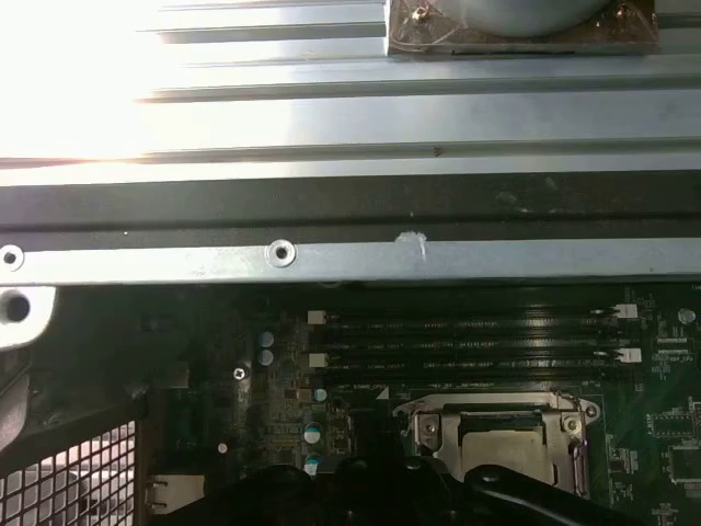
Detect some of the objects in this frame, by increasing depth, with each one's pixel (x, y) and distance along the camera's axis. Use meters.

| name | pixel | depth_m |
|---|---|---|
| green computer motherboard | [593, 391] | 0.216 |
| black RAM slot | [412, 376] | 0.219 |
| black RAM slot | [550, 324] | 0.219 |
| black RAM slot | [352, 347] | 0.220 |
| black RAM slot | [436, 307] | 0.222 |

